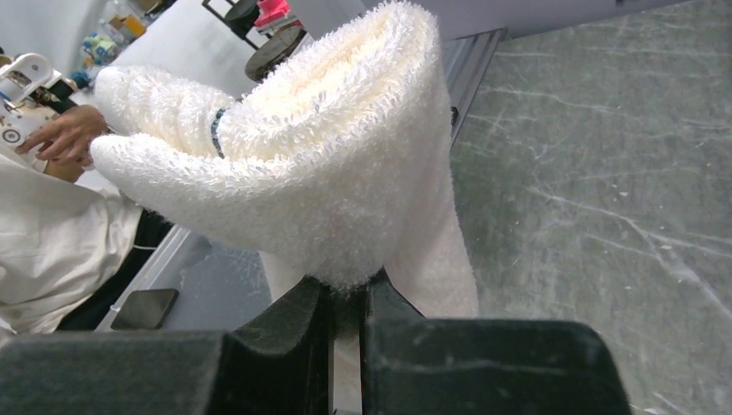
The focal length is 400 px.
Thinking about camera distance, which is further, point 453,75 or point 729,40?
point 453,75

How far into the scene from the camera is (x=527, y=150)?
47.4cm

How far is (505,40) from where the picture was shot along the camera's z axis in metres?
0.643

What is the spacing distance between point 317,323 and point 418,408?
0.166 feet

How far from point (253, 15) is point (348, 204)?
2610 millimetres

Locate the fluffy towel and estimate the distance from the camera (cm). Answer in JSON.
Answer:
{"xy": [323, 175], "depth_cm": 8.5}

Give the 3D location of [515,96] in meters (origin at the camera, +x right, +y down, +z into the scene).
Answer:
(0.208, -0.155, 0.547)

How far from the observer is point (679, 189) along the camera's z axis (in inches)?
13.88

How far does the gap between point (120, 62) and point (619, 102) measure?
2.732 m

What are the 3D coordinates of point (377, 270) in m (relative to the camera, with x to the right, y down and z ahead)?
(0.003, 0.018, 0.111)

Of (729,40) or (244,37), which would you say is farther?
(244,37)

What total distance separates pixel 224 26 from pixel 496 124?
2.790 meters

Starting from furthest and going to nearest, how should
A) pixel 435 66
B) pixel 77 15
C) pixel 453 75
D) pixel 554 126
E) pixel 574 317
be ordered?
1. pixel 77 15
2. pixel 453 75
3. pixel 554 126
4. pixel 574 317
5. pixel 435 66

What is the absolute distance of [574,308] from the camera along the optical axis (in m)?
0.337

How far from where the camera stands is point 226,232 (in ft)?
0.309

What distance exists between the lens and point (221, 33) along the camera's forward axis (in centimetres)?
277.1

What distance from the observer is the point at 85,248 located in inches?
35.33

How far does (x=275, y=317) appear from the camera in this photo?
0.081 m
